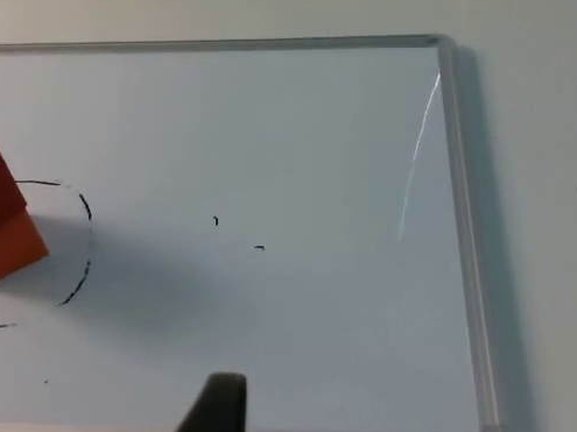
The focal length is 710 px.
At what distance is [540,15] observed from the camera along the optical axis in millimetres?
659

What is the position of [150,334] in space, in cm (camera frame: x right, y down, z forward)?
(-8.7, 7.5, 44.6)

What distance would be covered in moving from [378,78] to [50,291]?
316 millimetres

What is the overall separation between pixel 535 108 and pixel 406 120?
4.08 inches

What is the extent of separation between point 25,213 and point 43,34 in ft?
1.01

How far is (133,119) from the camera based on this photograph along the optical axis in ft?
1.93

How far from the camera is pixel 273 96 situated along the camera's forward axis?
59.7cm

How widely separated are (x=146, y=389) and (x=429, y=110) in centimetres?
31.2

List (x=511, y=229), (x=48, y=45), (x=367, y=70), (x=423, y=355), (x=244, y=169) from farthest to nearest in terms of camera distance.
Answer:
(x=48, y=45) > (x=367, y=70) > (x=244, y=169) > (x=511, y=229) > (x=423, y=355)

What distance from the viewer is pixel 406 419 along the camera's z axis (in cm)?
39.9

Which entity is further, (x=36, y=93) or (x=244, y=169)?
(x=36, y=93)

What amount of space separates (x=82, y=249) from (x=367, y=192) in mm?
207

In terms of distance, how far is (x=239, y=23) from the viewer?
0.69 meters

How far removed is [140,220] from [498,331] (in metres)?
0.26

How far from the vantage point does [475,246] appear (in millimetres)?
479

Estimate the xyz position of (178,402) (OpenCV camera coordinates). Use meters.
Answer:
(-0.064, 0.110, 0.415)

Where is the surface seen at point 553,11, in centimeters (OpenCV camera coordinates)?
(24.0, -18.6, 66.2)

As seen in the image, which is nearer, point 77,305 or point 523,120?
point 77,305

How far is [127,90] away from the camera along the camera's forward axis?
0.62m

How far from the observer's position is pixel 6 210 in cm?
44.1

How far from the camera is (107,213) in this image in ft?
1.69

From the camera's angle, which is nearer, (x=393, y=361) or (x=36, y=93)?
(x=393, y=361)

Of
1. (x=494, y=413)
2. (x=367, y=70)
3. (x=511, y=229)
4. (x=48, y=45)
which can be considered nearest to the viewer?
(x=494, y=413)
